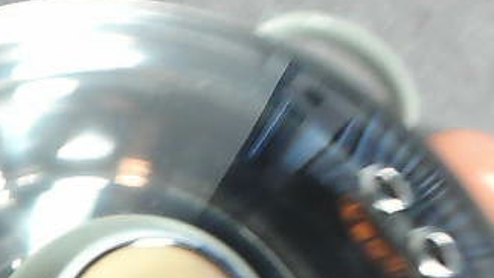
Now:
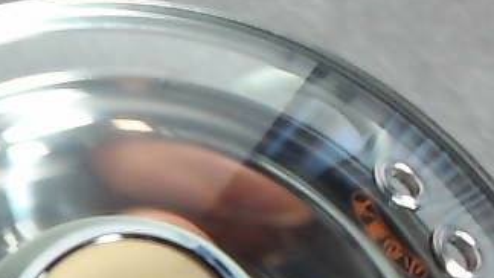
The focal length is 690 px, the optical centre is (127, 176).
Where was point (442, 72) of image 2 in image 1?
[441, 19]
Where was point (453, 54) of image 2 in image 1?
[453, 0]
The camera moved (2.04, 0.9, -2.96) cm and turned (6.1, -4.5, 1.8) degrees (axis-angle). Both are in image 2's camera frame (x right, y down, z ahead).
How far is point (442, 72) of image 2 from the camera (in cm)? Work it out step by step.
Same point in image 1: (441, 19)
Lens distortion: small
Corrected for the turn = (441, 19) rotated by (-6.1, 4.5, -1.8) degrees = (498, 79)
Parallax in x = 498 - 442 = 56 px
Pixels from centre = 498 - 127 = 371 px
Depth = (focal length × move right - pixels from centre × move ahead) / parallax = (690 × 2.04 - 371 × (-2.96)) / 56 = (1407.6 - (-1098.16)) / 56 = 2505.76 / 56 = 44.7 cm
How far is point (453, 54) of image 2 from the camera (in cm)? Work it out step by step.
Same point in image 1: (453, 0)
Lens distortion: small
Corrected for the turn = (453, 0) rotated by (-6.1, 4.5, -1.8) degrees = (509, 60)
Parallax in x = 509 - 453 = 56 px
Pixels from centre = 509 - 127 = 382 px
Depth = (focal length × move right - pixels from centre × move ahead) / parallax = (690 × 2.04 - 382 × (-2.96)) / 56 = (1407.6 - (-1130.72)) / 56 = 2538.32 / 56 = 45.3 cm
